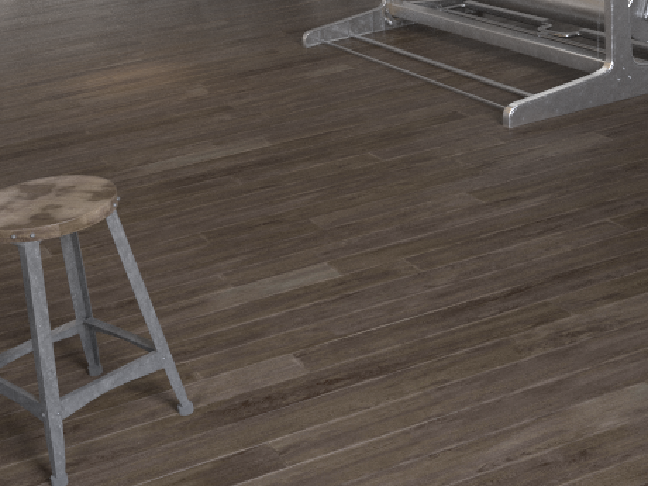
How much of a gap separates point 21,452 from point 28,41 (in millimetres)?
4456

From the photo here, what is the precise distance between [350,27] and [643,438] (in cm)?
374

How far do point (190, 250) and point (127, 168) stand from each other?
89 centimetres

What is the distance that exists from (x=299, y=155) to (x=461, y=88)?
0.91 metres

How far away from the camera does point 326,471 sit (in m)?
2.50

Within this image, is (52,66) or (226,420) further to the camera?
(52,66)

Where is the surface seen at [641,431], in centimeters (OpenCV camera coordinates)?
(61, 36, 254)

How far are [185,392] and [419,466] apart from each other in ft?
1.83

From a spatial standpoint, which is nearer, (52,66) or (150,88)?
(150,88)

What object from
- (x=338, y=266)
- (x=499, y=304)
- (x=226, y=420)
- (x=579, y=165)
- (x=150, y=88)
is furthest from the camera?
(x=150, y=88)

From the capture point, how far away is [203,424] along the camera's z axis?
8.89 ft

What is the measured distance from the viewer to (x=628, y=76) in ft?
15.0

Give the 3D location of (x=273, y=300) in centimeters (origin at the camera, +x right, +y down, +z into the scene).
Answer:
(-13, 15, 326)

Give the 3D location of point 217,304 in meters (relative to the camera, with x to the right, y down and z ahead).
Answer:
(-0.28, 0.16, 3.27)

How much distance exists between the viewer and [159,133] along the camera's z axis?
15.7 feet

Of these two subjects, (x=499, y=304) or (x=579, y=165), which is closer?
(x=499, y=304)

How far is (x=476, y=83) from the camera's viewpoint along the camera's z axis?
4974 millimetres

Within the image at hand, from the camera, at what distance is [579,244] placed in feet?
11.2

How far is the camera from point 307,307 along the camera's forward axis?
10.5ft

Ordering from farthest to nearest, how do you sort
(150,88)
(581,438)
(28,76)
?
(28,76) → (150,88) → (581,438)

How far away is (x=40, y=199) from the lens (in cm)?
258

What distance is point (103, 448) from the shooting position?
2660 mm

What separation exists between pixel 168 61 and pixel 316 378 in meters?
3.37
